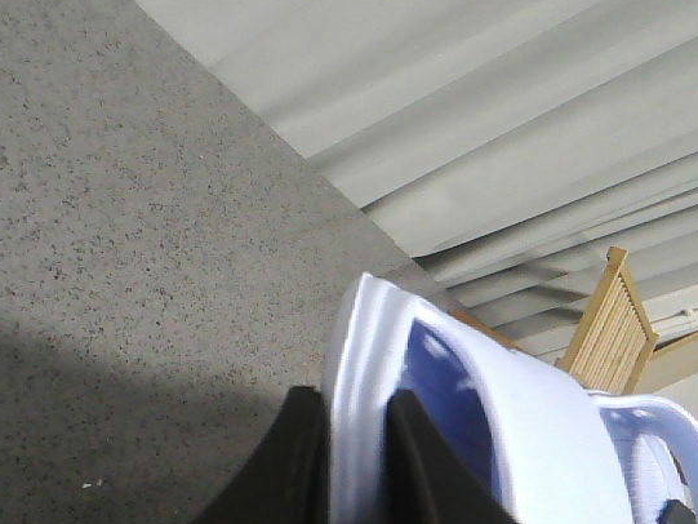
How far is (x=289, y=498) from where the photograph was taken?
0.078 meters

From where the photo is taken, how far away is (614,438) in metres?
0.263

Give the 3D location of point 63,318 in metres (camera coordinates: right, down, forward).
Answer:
(-0.150, 0.029, 0.337)

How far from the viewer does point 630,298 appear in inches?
41.48

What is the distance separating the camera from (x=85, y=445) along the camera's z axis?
0.322 meters

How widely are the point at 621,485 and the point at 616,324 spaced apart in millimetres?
955

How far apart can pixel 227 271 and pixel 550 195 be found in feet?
1.722

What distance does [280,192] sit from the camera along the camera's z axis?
0.623 metres

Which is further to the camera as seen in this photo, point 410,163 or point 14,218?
point 410,163

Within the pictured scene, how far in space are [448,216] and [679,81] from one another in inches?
12.08

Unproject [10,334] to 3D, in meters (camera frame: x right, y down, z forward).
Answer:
(-0.160, 0.035, 0.306)

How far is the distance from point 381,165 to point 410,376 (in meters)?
0.610

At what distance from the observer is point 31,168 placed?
1.155 feet

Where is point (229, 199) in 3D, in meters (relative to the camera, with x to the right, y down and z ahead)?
(-0.100, -0.052, 0.528)

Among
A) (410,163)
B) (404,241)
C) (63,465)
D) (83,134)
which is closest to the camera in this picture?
(63,465)

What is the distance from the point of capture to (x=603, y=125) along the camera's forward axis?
74.9 centimetres

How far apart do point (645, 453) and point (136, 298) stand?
0.941 feet

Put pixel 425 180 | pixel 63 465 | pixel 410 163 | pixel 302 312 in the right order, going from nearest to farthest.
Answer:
pixel 63 465, pixel 302 312, pixel 410 163, pixel 425 180

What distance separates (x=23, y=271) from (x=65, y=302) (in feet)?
0.089

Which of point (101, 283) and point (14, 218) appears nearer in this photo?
point (14, 218)

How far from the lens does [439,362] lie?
14.2cm

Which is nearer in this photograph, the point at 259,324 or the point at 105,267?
the point at 105,267

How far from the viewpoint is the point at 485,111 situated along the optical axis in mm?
682
